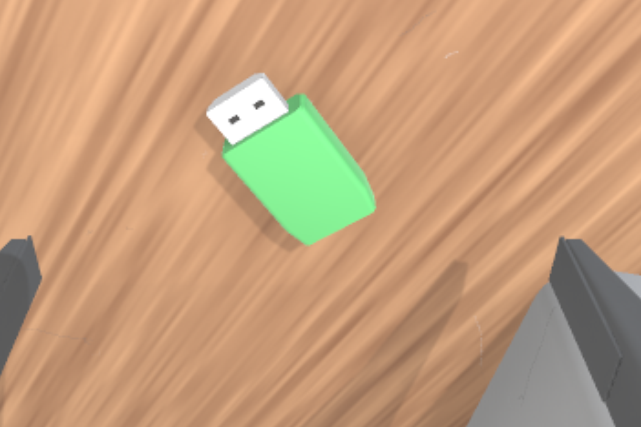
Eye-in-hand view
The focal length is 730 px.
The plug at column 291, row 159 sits 0.02 meters from the gripper's fingertips.
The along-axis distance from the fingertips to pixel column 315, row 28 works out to 0.02 meters.
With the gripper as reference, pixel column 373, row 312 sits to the right.
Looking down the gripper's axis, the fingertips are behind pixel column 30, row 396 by 0.03 meters.
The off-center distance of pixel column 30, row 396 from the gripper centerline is 0.07 meters left.
